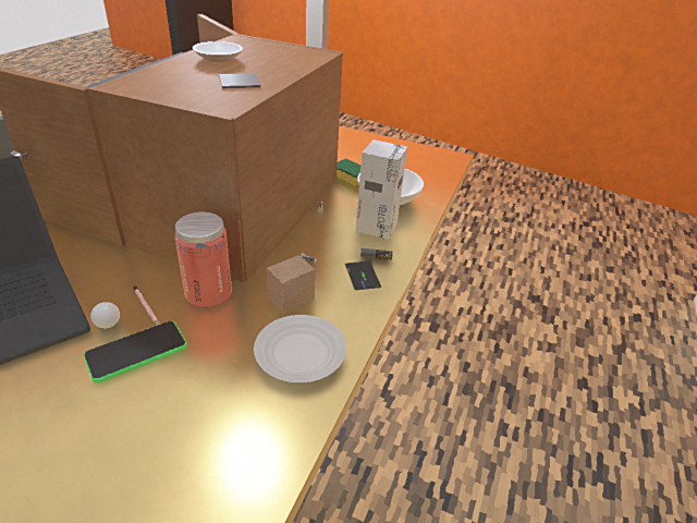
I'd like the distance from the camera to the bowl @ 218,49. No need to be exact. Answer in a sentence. The scene depth at the bowl @ 218,49 is 1042 mm.
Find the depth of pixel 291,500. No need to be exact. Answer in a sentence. Pixel 291,500 has a depth from the camera of 625 mm.
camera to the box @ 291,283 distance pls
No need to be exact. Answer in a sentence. Looking through the camera, the box @ 291,283 is about 866 mm away.
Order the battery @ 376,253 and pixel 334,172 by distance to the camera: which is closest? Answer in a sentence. Of the two, the battery @ 376,253 and pixel 334,172, the one nearest the camera is the battery @ 376,253.
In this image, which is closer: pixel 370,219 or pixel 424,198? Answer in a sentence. Between pixel 370,219 and pixel 424,198, the one closer to the camera is pixel 370,219.
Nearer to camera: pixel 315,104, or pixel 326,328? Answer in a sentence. Of pixel 315,104 and pixel 326,328, the camera is closer to pixel 326,328.
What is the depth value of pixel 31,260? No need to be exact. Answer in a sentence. In camera coordinates, pixel 31,260 has a depth of 935 mm.
